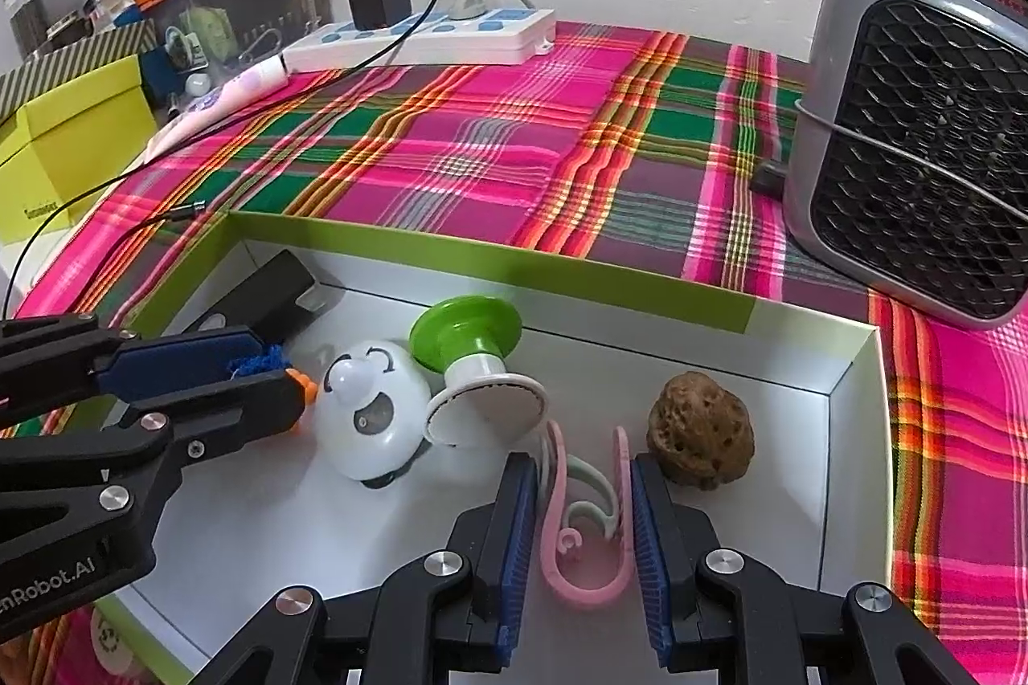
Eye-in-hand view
Operator: Leave the leftmost of the two items and take the other. Which one gets taken, the walnut or the grey fan heater? Return JSON.
Robot: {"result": "the grey fan heater"}
Operator: If a scanner bar swept this photo starting at its right side, which would it pass over sooner, the walnut or the grey fan heater? Return JSON.
Robot: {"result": "the grey fan heater"}
Operator: Going from the top of the image toward the bottom, which do you get to later: the walnut or the grey fan heater? Return JSON.
Robot: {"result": "the walnut"}
Operator: Treating the picture as a map oriented with north at the top, which is further south: the walnut or the grey fan heater? Return JSON.
Robot: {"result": "the walnut"}
